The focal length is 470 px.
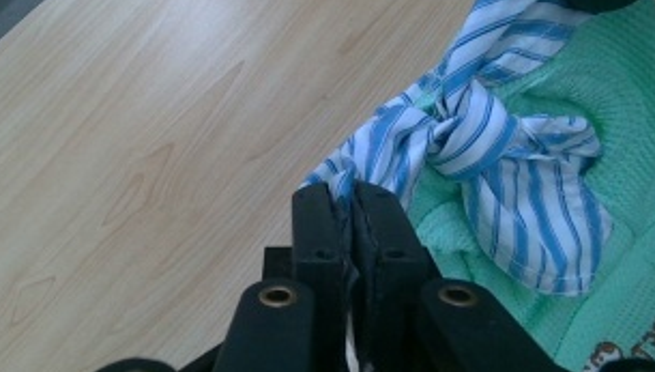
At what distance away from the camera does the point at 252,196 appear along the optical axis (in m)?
0.254

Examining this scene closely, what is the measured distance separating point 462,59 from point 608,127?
0.068m

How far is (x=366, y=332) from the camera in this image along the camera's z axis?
0.080 m

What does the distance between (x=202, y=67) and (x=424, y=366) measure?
0.884 ft

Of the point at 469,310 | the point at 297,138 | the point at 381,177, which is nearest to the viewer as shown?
the point at 469,310

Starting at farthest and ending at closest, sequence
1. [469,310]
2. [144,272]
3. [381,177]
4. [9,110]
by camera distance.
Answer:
[9,110], [144,272], [381,177], [469,310]

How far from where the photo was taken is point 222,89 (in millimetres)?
291

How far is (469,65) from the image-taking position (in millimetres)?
112

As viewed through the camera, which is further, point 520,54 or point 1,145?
point 1,145

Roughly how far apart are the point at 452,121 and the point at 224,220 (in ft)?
0.551

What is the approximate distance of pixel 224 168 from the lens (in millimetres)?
264

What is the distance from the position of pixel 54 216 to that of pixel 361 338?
0.794 ft

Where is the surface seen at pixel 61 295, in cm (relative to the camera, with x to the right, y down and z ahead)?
(-14.3, 5.9, 23.7)

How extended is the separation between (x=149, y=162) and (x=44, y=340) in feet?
0.364

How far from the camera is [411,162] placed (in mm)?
104

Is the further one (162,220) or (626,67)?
(162,220)

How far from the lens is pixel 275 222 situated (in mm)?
246

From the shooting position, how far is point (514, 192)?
0.134 metres

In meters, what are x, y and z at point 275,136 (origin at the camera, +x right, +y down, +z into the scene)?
(-0.031, -0.029, 0.271)

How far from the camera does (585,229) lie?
5.22 inches

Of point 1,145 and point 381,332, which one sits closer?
point 381,332

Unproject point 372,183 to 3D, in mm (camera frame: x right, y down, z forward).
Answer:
(9, 0, 99)

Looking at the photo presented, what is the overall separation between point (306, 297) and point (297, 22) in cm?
27.3
